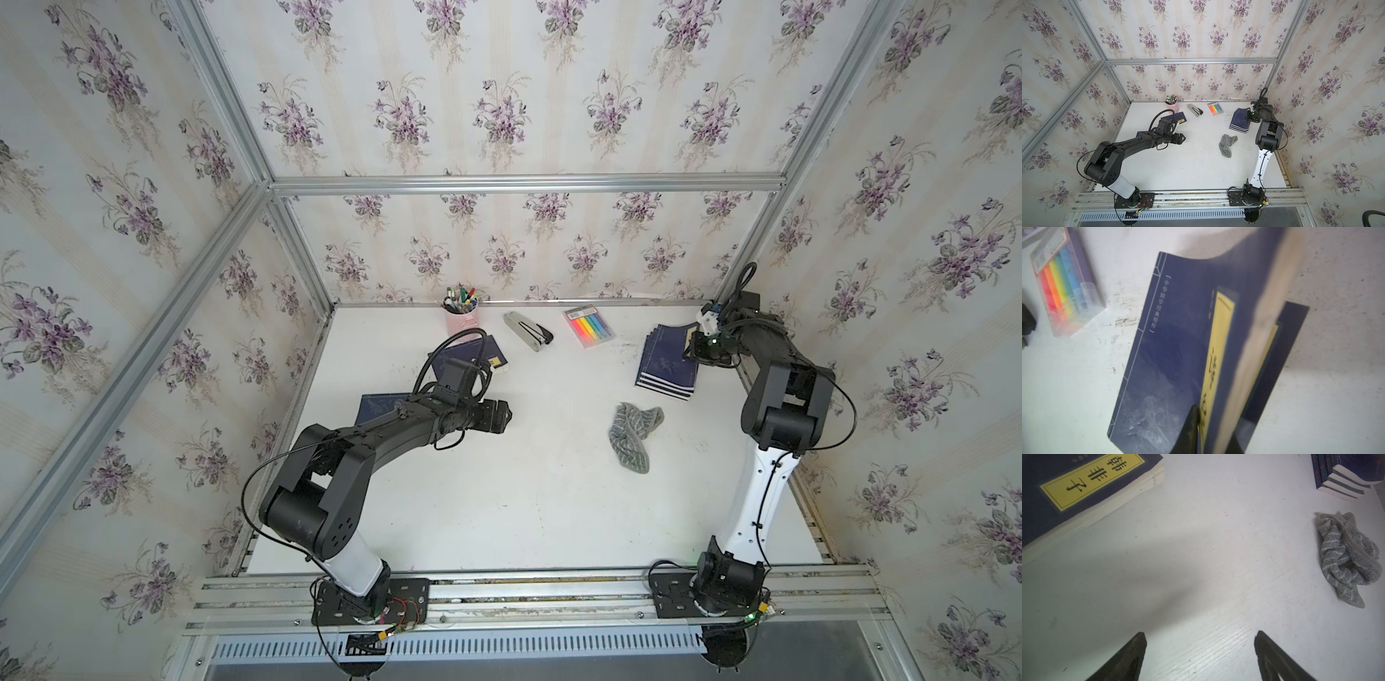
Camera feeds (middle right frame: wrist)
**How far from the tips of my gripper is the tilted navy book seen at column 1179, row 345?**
0.054 metres.

